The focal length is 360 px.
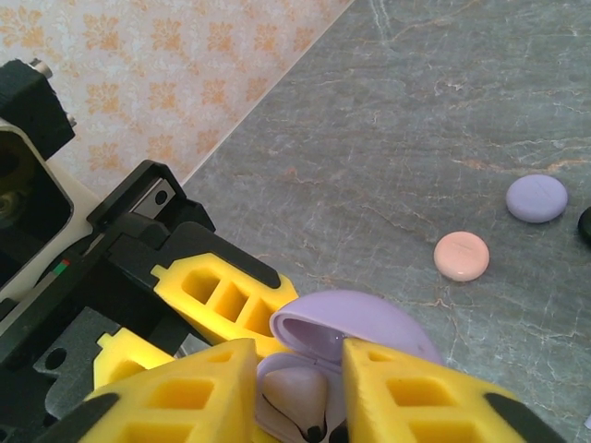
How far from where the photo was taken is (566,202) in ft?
1.081

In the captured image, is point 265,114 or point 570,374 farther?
point 265,114

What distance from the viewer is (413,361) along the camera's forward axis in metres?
0.076

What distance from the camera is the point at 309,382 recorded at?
0.093m

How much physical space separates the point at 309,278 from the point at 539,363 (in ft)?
0.764

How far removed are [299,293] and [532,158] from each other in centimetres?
29.1

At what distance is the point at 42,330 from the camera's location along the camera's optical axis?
0.106m

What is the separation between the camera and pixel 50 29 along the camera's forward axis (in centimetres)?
48.0

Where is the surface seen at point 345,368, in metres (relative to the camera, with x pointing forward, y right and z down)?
(0.087, 0.011, 0.036)

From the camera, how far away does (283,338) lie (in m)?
0.100

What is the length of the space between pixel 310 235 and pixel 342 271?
0.221 ft

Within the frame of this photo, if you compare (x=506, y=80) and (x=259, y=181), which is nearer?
(x=506, y=80)

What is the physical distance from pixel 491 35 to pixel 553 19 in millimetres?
68

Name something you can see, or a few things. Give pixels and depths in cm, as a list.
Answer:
- lid (369, 323): 8.8 cm
- pale lavender earbud (292, 395): 9.4 cm
- pink disc (461, 256): 34.1 cm
- grey table (443, 111): 45.6 cm
- lavender disc (536, 197): 33.6 cm

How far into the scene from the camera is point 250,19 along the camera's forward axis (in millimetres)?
645

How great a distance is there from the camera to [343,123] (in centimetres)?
52.5

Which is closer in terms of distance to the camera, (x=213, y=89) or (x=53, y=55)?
(x=53, y=55)

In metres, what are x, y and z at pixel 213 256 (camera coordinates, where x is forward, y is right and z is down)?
(0.117, -0.028, 0.012)
